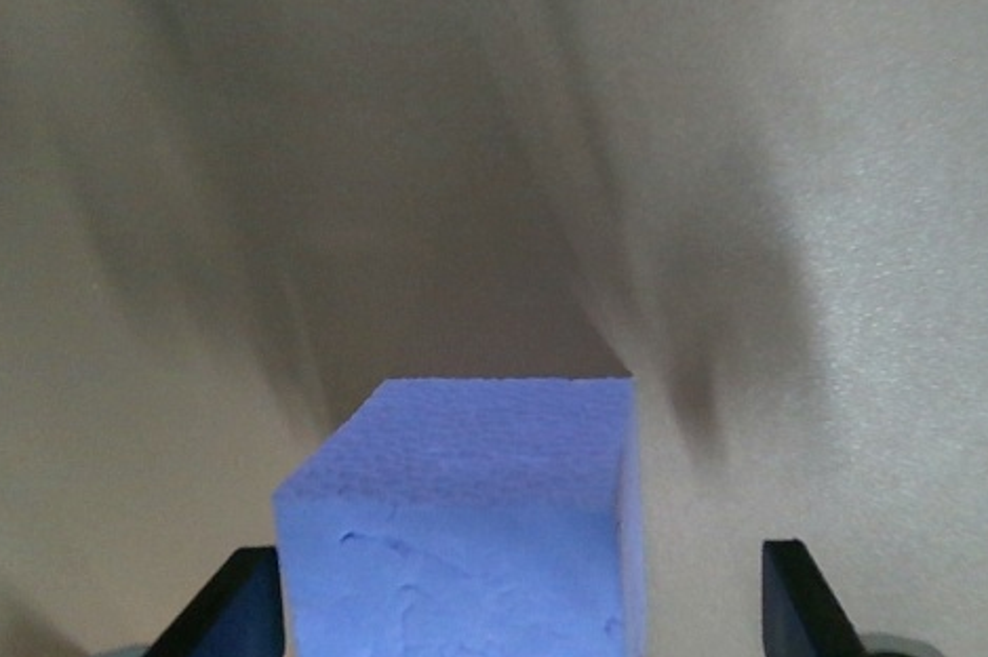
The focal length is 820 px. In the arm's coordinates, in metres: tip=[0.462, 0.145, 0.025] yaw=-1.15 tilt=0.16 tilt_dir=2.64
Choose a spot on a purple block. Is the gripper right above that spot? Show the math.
Purple block: pixel (468, 569)
Where the gripper would land: (524, 552)
Offset right in the picture ≈ -0.004 m
Offset up in the picture ≈ 0.016 m (measured parallel to the ground, though from here the point appears below the landing spot)
Picture right, in the arm's axes = (cos(yaw), sin(yaw)) = (cos(-1.15), sin(-1.15)) = (0.408, -0.913)
Picture up, in the arm's axes = (-sin(yaw), cos(yaw)) = (0.913, 0.408)
Move = offset right × picture right + offset up × picture up = -0.004 × (0.408, -0.913) + 0.016 × (0.913, 0.408) = (0.013, 0.010) m
Target = tip + move = (0.462, 0.145) + (0.013, 0.010) = (0.475, 0.155) m
Distance to move = √(0.013² + 0.010²) = 0.016 m
Lined up (within 0.02 m)? 0.016 < 0.02, so yes
